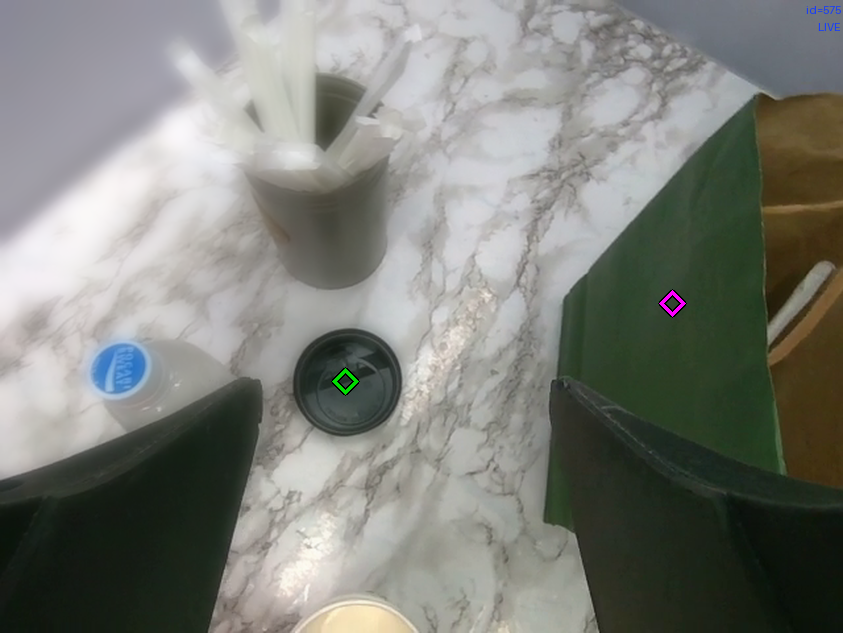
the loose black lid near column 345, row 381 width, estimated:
91 mm.
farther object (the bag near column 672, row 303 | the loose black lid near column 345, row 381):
The loose black lid.
